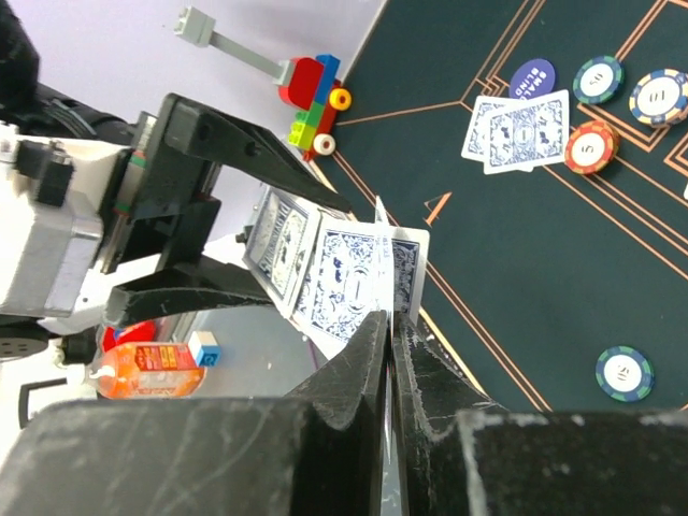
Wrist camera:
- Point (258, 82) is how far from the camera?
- roughly 674 mm
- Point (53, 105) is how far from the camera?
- roughly 257 mm
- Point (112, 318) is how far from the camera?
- roughly 234 mm
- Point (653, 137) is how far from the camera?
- roughly 337 mm
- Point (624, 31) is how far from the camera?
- roughly 364 mm
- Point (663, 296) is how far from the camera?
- roughly 317 mm
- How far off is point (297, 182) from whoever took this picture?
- roughly 272 mm
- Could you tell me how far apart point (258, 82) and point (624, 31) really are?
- roughly 471 mm
